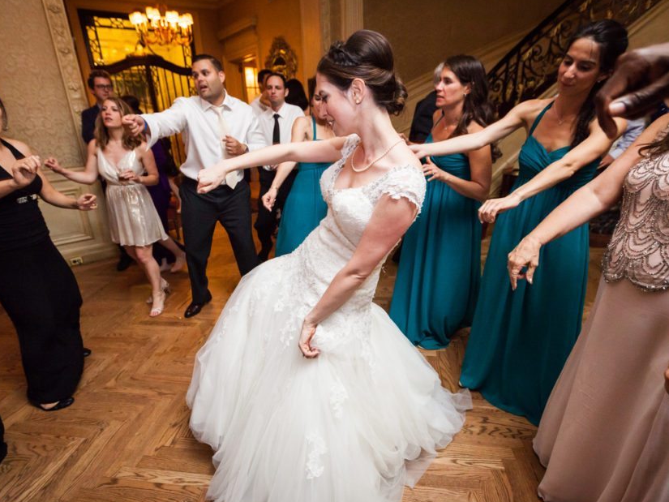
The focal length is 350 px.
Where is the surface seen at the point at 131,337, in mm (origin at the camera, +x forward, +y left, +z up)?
(2553, 1517, -647)

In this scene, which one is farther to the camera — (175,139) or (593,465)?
(175,139)

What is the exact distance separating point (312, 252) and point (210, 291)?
217 centimetres

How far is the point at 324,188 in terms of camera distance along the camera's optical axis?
1.32 m

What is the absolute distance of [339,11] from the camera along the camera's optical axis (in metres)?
5.32

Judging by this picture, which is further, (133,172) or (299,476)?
(133,172)

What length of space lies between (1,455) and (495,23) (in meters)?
8.61

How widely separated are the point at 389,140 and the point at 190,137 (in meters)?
1.94

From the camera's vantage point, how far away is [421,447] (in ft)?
5.28

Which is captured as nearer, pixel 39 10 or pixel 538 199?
pixel 538 199

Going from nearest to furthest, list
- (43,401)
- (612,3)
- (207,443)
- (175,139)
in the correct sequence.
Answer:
1. (207,443)
2. (43,401)
3. (612,3)
4. (175,139)

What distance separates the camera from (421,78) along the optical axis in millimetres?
6347

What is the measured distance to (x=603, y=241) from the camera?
4147 mm

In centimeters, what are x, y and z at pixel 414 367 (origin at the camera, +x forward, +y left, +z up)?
(167, -37, -55)

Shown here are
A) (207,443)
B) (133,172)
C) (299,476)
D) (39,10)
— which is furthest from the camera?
(39,10)

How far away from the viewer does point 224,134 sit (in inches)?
102

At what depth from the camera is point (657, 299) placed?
104 centimetres

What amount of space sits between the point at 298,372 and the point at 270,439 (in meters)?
0.25

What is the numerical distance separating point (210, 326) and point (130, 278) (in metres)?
1.53

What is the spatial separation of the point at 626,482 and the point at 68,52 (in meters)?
5.12

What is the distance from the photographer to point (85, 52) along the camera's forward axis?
278 inches

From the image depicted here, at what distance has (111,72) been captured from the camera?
6971mm

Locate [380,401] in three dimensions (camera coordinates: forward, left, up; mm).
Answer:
(1380, -175, -587)
